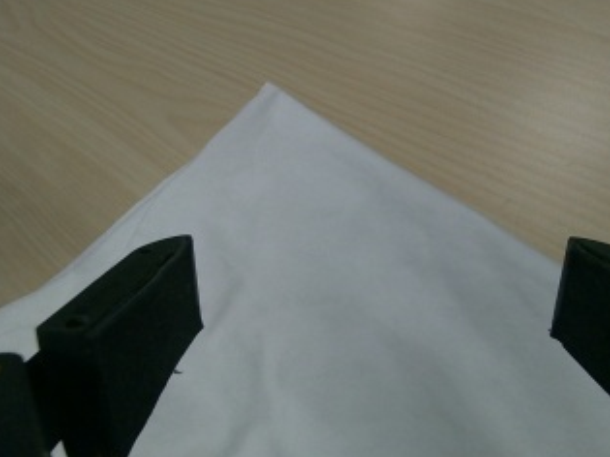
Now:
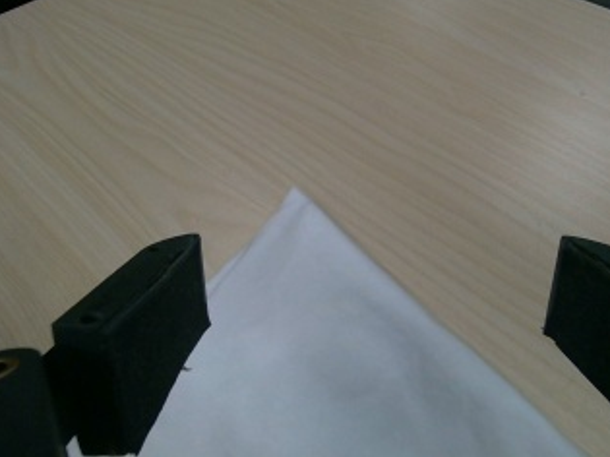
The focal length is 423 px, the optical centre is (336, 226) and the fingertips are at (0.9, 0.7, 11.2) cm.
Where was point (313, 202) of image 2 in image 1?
[285, 92]
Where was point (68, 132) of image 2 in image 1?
[69, 71]
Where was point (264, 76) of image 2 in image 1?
[240, 17]
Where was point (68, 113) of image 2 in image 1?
[67, 58]
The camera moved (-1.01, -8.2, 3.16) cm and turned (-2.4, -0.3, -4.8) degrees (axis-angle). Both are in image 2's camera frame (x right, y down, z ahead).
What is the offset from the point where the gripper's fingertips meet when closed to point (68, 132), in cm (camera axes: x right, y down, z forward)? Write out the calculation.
In image 1: (69, 71)
Lens distortion: small
With the camera's turn undone = (69, 71) rotated by (2.4, 0.3, 4.8) degrees = (82, 29)
Disparity in y = 29 − 132 = -103 px
Pixels from centre = 29 − 226 = -197 px
Depth = (focal length × move down − pixels from centre × move ahead) / disparity = (423 × (-8.2) − (-197) × 3.16) / (-103) = (-3468.6 − (-622.52)) / (-103) = -2846.08 / (-103) = 27.6 cm
Right of the camera ≈ -17.6 cm
Down from the camera ≈ -6.2 cm
From the fingertips = (right, down, depth) − fingertips = (-17.6, -6.2, 27.6) − (0.9, 0.7, 11.2) = (-18.5, -6.9, 16.4) cm
Between the fingers? no
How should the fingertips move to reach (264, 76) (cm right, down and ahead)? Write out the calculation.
In image 1: (240, 17)
Lens distortion: small
With the camera's turn undone = (240, 17) rotated by (2.4, 0.3, 4.8) degrees = (259, -13)
Disparity in y = -13 − 76 = -89 px
Pixels from centre = -13 − 226 = -239 px
Depth = (focal length × move down − pixels from centre × move ahead) / disparity = (423 × (-8.2) − (-239) × 3.16) / (-89) = (-3468.6 − (-755.24)) / (-89) = -2713.36 / (-89) = 30.5 cm
Right of the camera = (x − centre x) × depth / focal length = (264 − 336) × 30.5 / 423 = -5.2 cm
Down from the camera = (y − centre y) × depth / focal length = (76 − 226) × 30.5 / 423 = -10.8 cm
From the fingertips = (right, down, depth) − fingertips = (-5.2, -10.8, 30.5) − (0.9, 0.7, 11.2) = (-6.1, -11.5, 19.3) cm
Between the fingers? no
